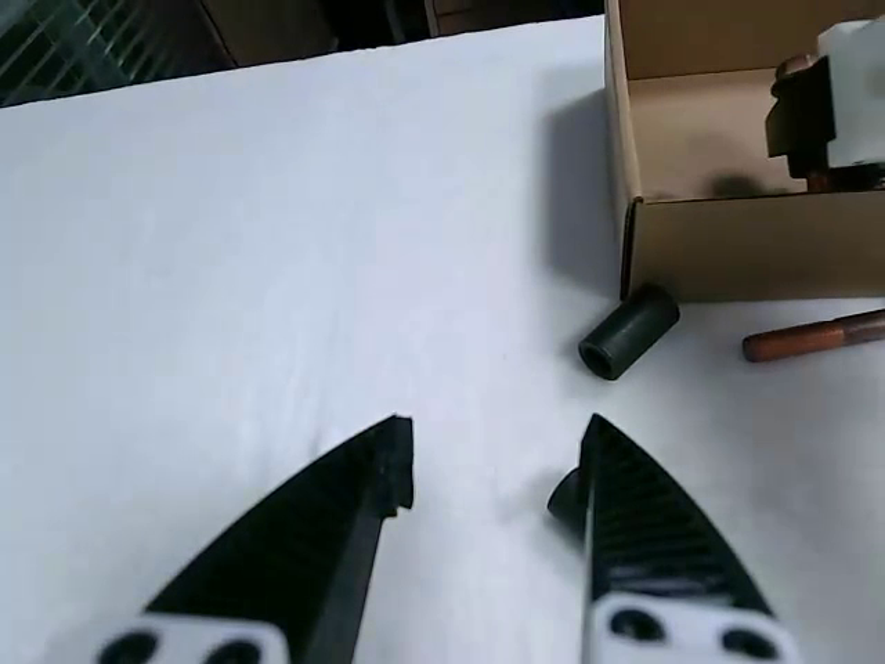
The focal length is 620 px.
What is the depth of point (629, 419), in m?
0.208
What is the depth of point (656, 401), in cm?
21.0
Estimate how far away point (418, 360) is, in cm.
23.9
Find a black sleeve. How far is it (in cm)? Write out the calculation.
Pixel: (629, 334)
Edges: (589, 369), (668, 294)
Span in the image = √((668 − 589)² + (369 − 294)²) = 109 px
Physical span ≈ 3.8 cm
Distance from the camera = focal length × physical span ÷ span in the image = 620 × 3.8 ÷ 109 = 21.6 cm
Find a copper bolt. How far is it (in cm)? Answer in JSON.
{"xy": [816, 336], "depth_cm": 20.3}
